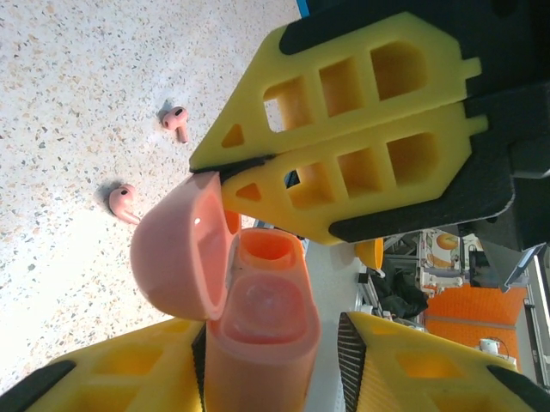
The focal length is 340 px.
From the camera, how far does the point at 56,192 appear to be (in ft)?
0.66

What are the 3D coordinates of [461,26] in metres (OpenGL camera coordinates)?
(0.035, 0.034, -0.063)

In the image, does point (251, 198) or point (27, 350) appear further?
point (27, 350)

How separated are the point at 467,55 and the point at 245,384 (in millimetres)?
75

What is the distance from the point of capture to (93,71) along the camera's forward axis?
0.23 m

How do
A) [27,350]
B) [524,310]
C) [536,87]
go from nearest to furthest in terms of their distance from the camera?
[536,87] → [27,350] → [524,310]

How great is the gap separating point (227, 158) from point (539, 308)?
4021 millimetres

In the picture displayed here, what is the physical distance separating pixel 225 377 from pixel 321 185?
47mm

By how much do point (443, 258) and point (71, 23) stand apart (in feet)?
12.40

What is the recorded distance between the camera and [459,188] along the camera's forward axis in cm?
7.1

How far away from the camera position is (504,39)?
0.211ft

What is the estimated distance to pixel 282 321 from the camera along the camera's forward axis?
0.07 meters

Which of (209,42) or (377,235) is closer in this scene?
(377,235)

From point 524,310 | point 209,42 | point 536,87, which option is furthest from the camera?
point 524,310

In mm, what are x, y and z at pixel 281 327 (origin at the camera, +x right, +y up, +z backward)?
(1, -25, -68)

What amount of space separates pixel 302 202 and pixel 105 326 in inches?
8.26

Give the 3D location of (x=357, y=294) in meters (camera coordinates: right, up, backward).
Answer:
(0.223, -0.240, -0.898)

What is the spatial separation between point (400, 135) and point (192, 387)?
0.227ft

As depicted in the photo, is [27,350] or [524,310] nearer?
[27,350]

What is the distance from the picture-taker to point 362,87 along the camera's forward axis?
0.225 feet

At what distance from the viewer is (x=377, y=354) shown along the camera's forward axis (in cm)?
6.7

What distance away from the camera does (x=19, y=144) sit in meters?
0.18

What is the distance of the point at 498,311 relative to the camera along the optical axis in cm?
323.7
